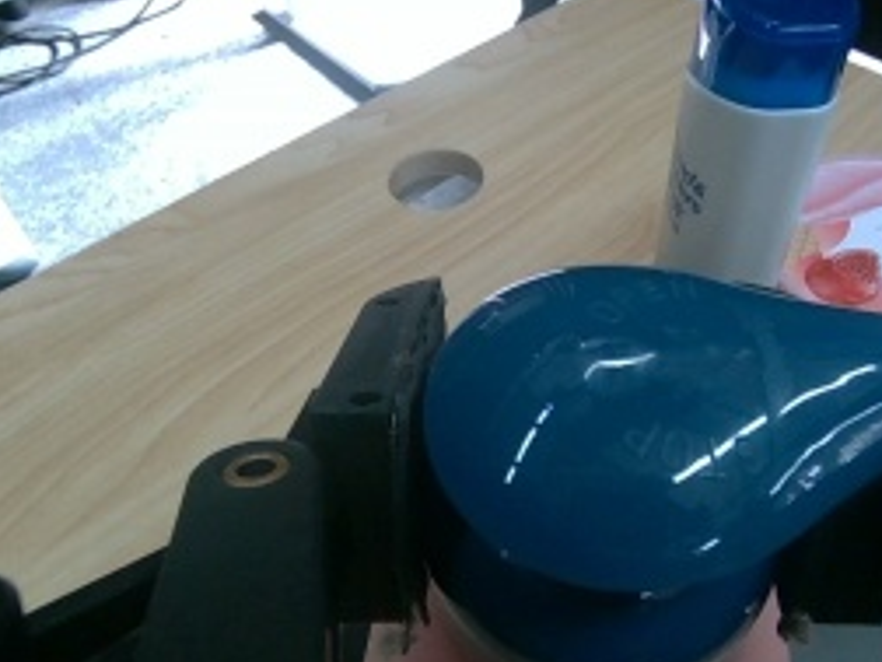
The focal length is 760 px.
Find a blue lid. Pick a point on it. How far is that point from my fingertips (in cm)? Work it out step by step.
Where the fingertips would meet: pixel (579, 370), depth ≈ 11.4 cm
Blue lid: pixel (778, 26), depth ≈ 16.7 cm
Ahead = object depth - fingertip depth = 16.7 - 11.4 = 5.3 cm
Right of the fingertips ≈ 4.9 cm
Down from the fingertips ≈ -7.2 cm
Distance = sqrt(ahead^2 + right^2 + down^2) = sqrt(5.3^2 + 4.9^2 + (-7.2)^2) = 10.2 cm
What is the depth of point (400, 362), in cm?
8.5
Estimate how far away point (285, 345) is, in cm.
32.9
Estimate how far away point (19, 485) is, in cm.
28.8
